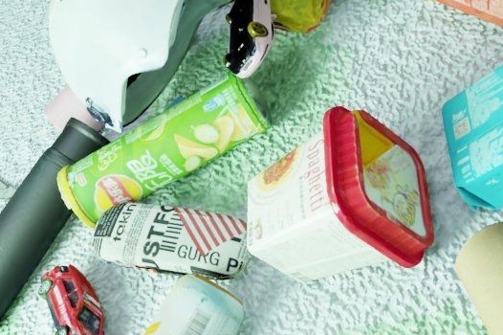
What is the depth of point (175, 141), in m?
0.852
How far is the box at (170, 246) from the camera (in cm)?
82.6
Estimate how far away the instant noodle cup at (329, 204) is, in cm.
71.8
